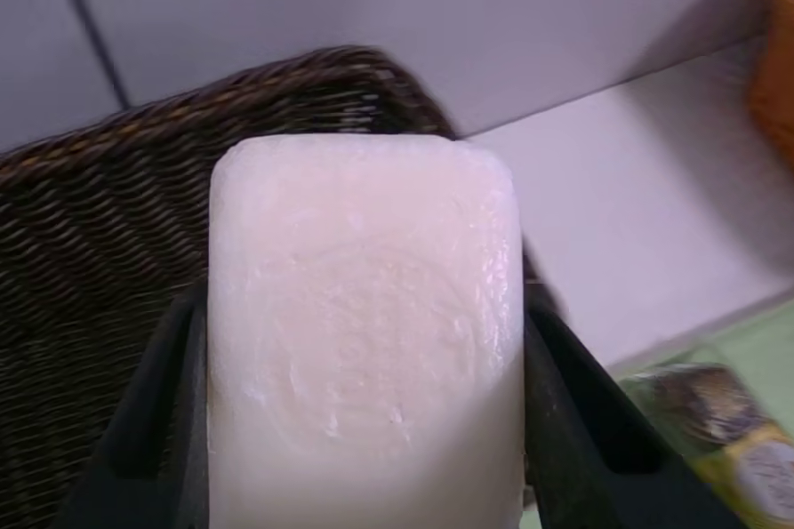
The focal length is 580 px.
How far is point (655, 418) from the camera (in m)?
0.284
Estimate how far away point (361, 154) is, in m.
0.116
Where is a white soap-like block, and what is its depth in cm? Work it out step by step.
Position in the image: (366, 311)
Edge pixels: (208, 364), (522, 364)
Apparent size = 522 - 208 = 314 px
Real size ≈ 6.1 cm
Distance from the camera = focal length × real size / apparent size = 580 × 6.1 / 314 = 11.3 cm
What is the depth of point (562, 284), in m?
0.327
